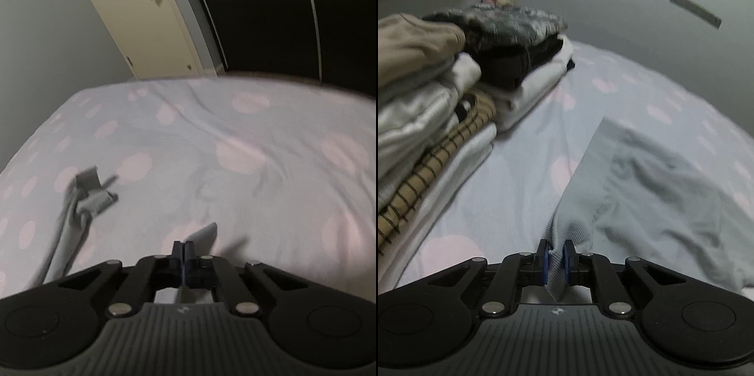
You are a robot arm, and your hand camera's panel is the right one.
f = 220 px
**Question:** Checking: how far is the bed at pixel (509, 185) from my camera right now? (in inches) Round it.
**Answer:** The bed at pixel (509, 185) has a depth from the camera of 9 in.

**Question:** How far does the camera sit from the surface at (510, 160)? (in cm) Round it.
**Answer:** The surface at (510, 160) lies at roughly 25 cm from the camera.

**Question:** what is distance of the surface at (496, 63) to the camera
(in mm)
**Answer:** From the lens, the surface at (496, 63) is about 200 mm away.

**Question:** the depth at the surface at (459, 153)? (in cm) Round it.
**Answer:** The distance from the camera to the surface at (459, 153) is 18 cm.

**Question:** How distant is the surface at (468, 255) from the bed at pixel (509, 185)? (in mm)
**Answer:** The segment joining the bed at pixel (509, 185) and the surface at (468, 255) has a length of 91 mm.

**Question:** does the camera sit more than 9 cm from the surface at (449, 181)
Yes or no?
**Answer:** Yes.

